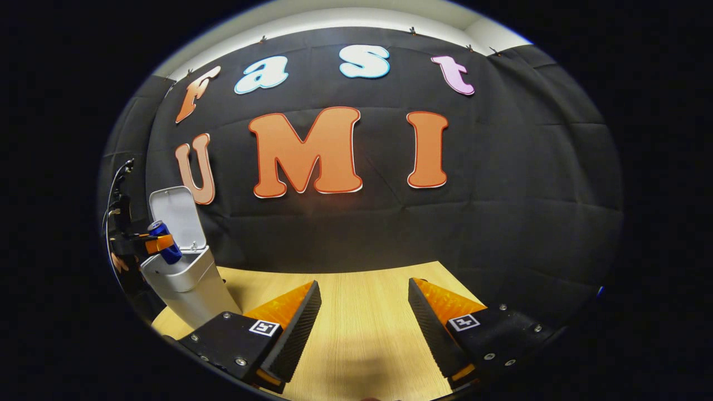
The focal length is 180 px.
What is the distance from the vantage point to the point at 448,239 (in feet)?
2.117

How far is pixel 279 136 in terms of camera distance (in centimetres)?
48.5

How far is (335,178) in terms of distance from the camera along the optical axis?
53.2 centimetres

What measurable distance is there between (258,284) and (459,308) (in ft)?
2.269

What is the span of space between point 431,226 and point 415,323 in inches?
15.61

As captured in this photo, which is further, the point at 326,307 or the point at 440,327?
the point at 326,307

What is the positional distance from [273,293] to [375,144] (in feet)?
2.180

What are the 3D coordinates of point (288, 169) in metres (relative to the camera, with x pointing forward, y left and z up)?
(0.513, 0.213, 0.127)

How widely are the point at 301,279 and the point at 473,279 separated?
831mm

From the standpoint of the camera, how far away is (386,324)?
0.372 meters

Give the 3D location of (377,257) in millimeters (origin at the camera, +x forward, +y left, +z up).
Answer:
(639, -80, -220)

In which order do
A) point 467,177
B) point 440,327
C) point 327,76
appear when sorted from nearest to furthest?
point 440,327 → point 327,76 → point 467,177

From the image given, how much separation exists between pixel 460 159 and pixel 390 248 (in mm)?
459

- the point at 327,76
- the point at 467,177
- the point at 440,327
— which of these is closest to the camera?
the point at 440,327

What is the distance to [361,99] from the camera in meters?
0.481

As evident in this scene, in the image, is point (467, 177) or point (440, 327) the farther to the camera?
point (467, 177)

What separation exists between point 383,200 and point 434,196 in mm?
189

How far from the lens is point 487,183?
0.590 meters

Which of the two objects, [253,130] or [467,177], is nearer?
[253,130]

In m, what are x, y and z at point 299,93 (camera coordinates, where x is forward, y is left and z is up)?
(0.459, 0.189, 0.423)

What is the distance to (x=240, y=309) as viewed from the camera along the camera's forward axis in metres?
0.383

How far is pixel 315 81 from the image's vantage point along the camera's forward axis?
450 millimetres

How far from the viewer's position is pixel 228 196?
524 mm
